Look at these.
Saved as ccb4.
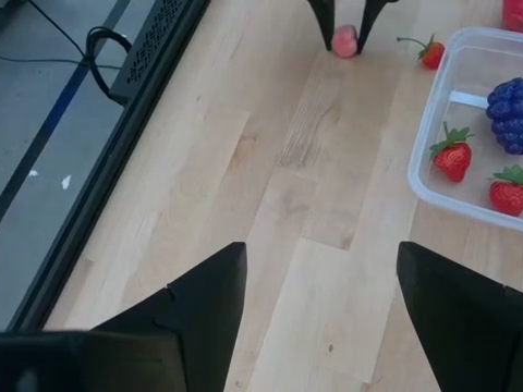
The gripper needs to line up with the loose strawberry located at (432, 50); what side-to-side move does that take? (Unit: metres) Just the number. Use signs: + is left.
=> -0.130
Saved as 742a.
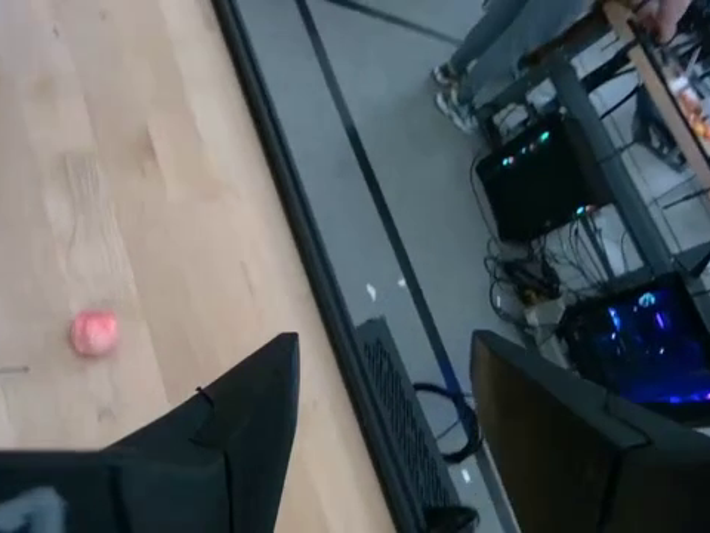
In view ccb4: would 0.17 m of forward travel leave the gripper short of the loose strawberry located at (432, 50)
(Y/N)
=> Y
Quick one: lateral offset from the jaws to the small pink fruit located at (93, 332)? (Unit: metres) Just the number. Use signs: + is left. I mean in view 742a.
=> 0.168
